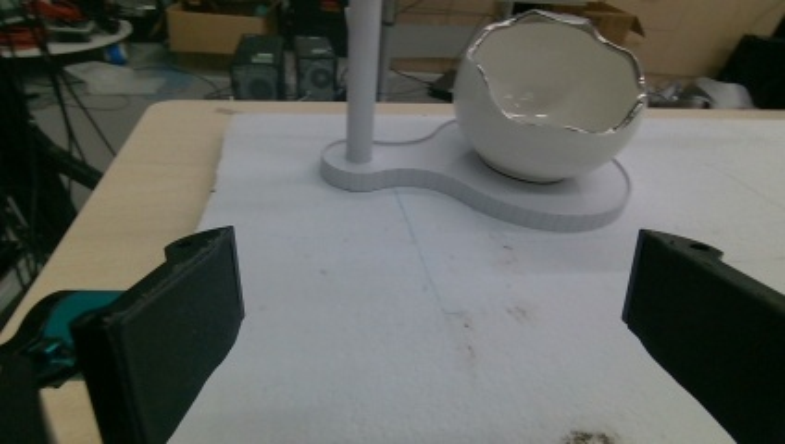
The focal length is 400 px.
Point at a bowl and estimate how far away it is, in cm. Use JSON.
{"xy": [552, 102], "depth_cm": 34.7}
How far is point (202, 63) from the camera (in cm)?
231.5
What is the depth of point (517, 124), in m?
0.262
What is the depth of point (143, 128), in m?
0.384
